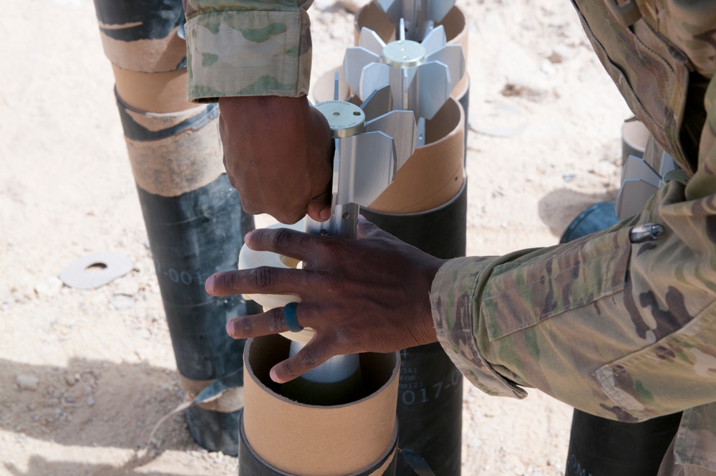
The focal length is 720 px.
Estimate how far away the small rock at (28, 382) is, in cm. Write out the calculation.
Edge pixels: (15, 380), (38, 384)
Real span: about 9.3 cm
Apparent span = sqrt((38 - 15)^2 + (384 - 380)^2) = 23 px
Distance = focal length * real span / apparent span = 720 * 9.3 / 23 = 291.1 cm
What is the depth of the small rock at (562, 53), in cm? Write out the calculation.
Edge pixels: (547, 56), (572, 56)
Real span: about 20.1 cm
Apparent span = 572 - 547 = 25 px
Distance = focal length * real span / apparent span = 720 * 20.1 / 25 = 578.9 cm
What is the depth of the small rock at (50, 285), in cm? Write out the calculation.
Edge pixels: (35, 293), (61, 280)
Real span: about 14.2 cm
Apparent span = sqrt((61 - 35)^2 + (293 - 280)^2) = 29 px
Distance = focal length * real span / apparent span = 720 * 14.2 / 29 = 352.6 cm
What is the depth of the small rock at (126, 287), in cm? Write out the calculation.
Edge pixels: (114, 287), (139, 287)
Real span: about 12.5 cm
Apparent span = 139 - 114 = 25 px
Distance = focal length * real span / apparent span = 720 * 12.5 / 25 = 360.0 cm
